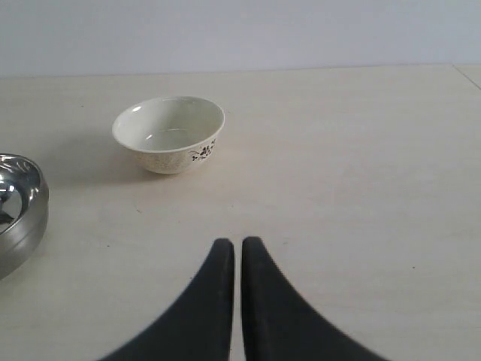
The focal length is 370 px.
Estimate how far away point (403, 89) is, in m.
0.598
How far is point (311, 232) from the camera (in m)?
0.351
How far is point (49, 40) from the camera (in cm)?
63.2
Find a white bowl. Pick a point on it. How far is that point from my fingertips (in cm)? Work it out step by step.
Where the fingertips would meet: pixel (237, 263), depth ≈ 12.0 cm
White bowl: pixel (170, 132), depth ≈ 47.4 cm
Forward = object depth - fingertip depth = 47.4 - 12.0 = 35.4 cm
Right of the fingertips ≈ -8.7 cm
Down from the fingertips ≈ -7.4 cm
Total distance = √(forward² + right² + down²) = √(35.4² + (-8.7)² + (-7.4)²) = 37.2 cm
